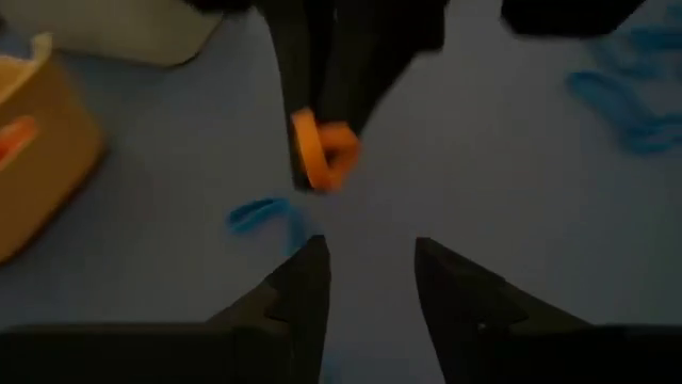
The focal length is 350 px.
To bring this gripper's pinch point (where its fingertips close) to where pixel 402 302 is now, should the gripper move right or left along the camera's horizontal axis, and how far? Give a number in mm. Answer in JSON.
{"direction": "right", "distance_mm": 23}

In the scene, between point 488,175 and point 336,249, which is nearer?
point 336,249

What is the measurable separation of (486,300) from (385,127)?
0.672ft

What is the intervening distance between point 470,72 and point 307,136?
225 millimetres

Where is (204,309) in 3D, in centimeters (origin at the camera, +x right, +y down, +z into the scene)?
(-7.9, 6.5, 19.6)

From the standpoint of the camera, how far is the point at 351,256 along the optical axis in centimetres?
20.9

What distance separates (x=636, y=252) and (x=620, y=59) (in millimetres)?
180

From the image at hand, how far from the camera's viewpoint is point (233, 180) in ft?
0.782

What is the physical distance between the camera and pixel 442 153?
9.68 inches

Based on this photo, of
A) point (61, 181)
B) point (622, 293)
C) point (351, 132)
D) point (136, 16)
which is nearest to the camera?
point (351, 132)

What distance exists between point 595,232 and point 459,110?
0.123m

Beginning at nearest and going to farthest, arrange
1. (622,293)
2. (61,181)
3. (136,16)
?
(622,293) < (61,181) < (136,16)

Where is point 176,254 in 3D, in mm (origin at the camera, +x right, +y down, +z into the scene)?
(-104, 37, 213)

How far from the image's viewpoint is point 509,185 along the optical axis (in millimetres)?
231

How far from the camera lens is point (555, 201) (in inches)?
8.82

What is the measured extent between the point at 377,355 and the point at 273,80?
223mm

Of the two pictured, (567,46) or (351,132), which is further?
(567,46)

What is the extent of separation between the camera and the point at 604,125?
25.4 cm

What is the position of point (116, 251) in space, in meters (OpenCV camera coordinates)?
(-0.142, 0.035, 0.215)

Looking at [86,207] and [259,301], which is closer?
[259,301]

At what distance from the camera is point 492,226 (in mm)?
216

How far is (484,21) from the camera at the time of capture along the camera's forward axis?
320 millimetres

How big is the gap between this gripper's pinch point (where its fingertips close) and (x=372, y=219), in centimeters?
11.2

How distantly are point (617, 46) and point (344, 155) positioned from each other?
317mm

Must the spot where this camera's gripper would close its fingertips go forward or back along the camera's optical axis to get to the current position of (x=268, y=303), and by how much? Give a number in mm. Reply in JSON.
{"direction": "back", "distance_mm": 45}

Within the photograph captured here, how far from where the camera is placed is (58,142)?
0.208m

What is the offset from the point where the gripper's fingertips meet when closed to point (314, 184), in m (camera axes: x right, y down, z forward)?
(-0.019, -0.023, 0.002)
